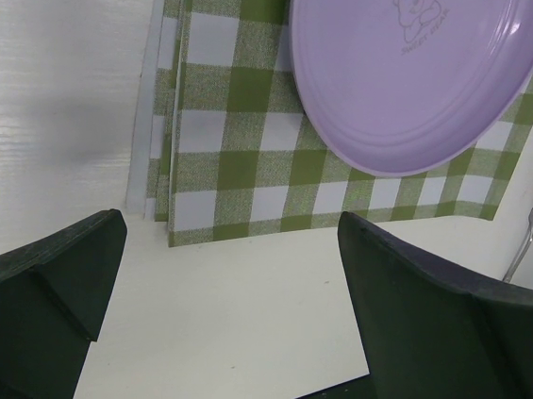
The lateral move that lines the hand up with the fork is 321 mm to the right.
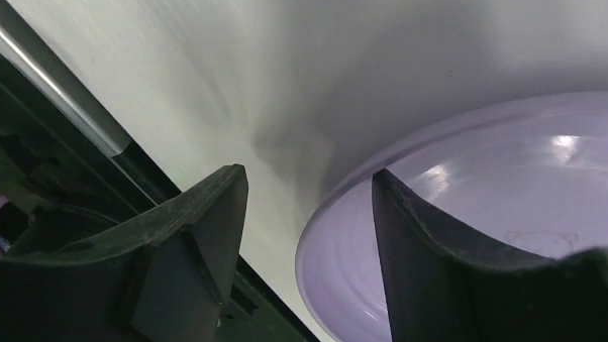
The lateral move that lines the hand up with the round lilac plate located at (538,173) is 88 mm to the right.
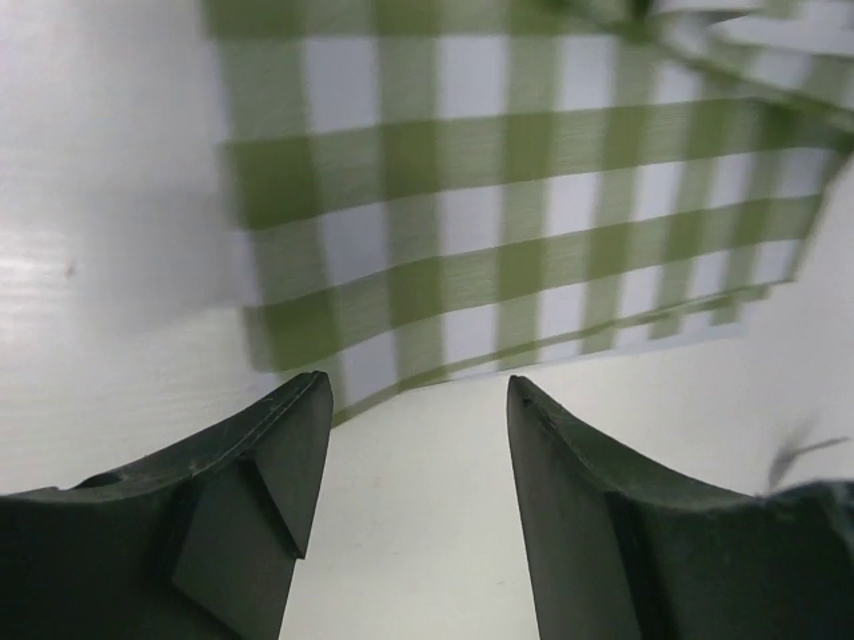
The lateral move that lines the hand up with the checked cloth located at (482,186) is 25 mm to the right.
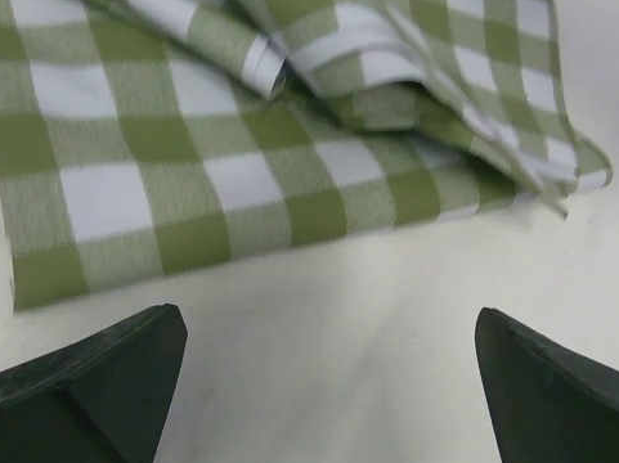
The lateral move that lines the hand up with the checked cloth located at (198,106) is 52 mm to the left.
